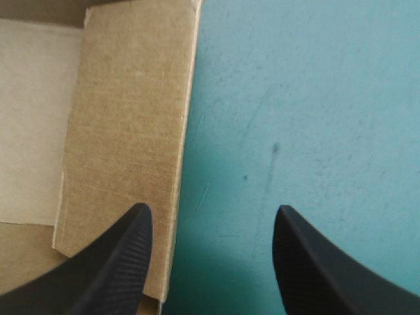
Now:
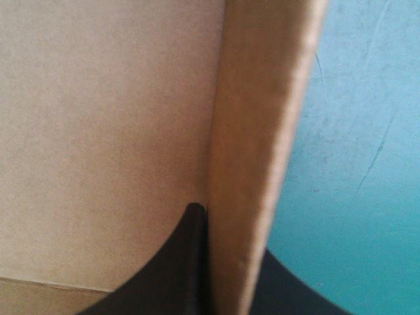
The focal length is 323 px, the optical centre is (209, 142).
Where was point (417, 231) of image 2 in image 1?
[231, 241]
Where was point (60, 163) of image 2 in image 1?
[25, 189]
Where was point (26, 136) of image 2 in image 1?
[9, 173]
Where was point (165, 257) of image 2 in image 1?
on the gripper
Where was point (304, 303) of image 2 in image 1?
on the gripper
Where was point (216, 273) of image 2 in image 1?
on the gripper
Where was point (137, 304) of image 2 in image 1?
on the gripper
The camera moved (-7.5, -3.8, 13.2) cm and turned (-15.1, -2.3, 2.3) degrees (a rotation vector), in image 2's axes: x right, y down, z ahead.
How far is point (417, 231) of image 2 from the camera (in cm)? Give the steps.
Match in image 1: (231, 241)
Lens distortion: small
Corrected for the turn = (231, 241) rotated by (15.1, 2.3, -2.3) degrees = (245, 152)
Parallax in x = 245 - 417 = -172 px
Pixels from centre = 245 - 209 = 36 px
Depth = (focal length × move right - pixels from centre × move ahead) / parallax = (323 × (-7.5) - 36 × 13.2) / (-172) = (-2422.5 - 475.2) / (-172) = -2897.7 / (-172) = 16.8 cm
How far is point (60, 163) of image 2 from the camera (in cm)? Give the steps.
Match in image 1: (25, 189)
Lens distortion: small
Corrected for the turn = (25, 189) rotated by (15.1, 2.3, -2.3) degrees = (43, 110)
Parallax in y = 110 - 163 = -53 px
Pixels from centre = 110 - 142 = -32 px
Depth = (focal length × move down - pixels from centre × move ahead) / parallax = (323 × (-3.8) - (-32) × 13.2) / (-53) = (-1227.4 - (-422.4)) / (-53) = -805 / (-53) = 15.2 cm
